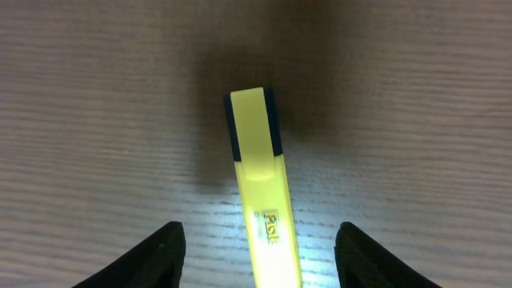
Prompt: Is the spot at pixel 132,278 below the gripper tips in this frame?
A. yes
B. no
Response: A

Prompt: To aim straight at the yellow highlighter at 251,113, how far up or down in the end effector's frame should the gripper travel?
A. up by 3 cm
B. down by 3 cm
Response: A

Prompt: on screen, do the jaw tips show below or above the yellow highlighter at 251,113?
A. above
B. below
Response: B

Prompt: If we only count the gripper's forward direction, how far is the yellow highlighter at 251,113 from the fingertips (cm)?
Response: 4 cm

